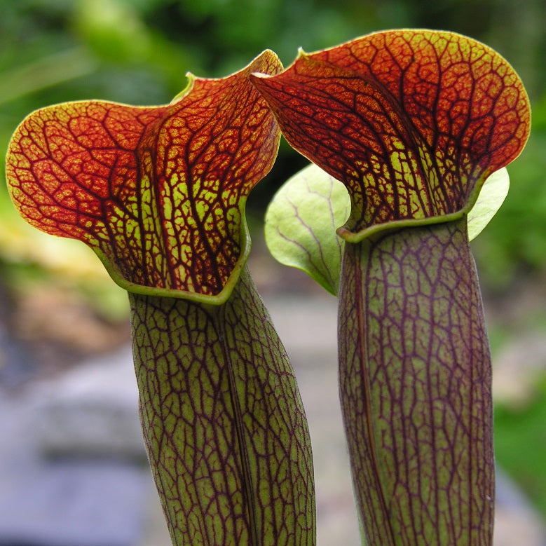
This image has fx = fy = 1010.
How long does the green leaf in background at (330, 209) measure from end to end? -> 5.5 cm
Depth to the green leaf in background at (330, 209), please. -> 23.0 cm
